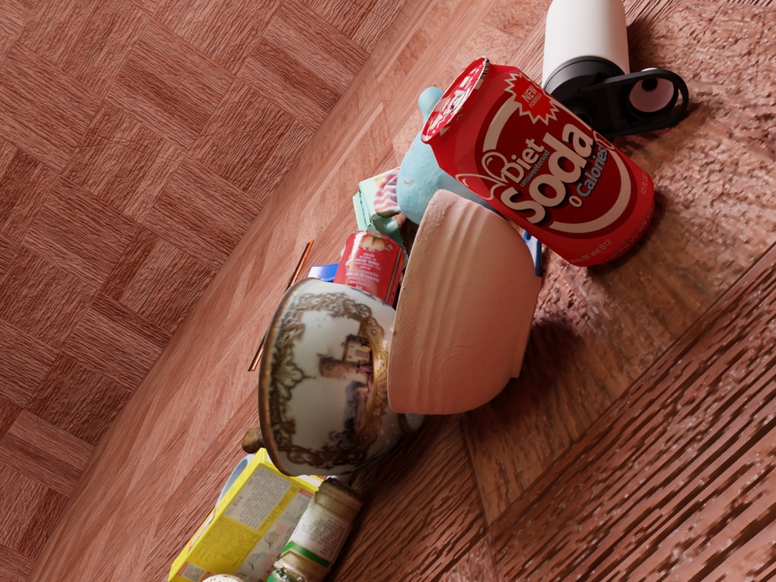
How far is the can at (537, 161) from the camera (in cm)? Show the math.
Edge pixels: (445, 90), (635, 244)
True size ≈ 15.4 cm
Apparent size = √((635 − 445)² + (244 − 90)²) = 245 px
Focal length ≈ 740 px
Distance from the camera = focal length × true size / apparent size = 740 × 15.4 / 245 = 46.5 cm
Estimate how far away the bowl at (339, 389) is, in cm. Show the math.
Edge pixels: (332, 282), (332, 475)
True size ≈ 15.0 cm
Apparent size = 475 − 282 = 193 px
Distance from the camera = focal length × true size / apparent size = 740 × 15.0 / 193 = 57.5 cm
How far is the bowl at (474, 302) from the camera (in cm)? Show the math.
Edge pixels: (470, 200), (419, 414)
True size ≈ 14.4 cm
Apparent size = √((470 − 419)² + (414 − 200)²) = 220 px
Distance from the camera = focal length × true size / apparent size = 740 × 14.4 / 220 = 48.4 cm
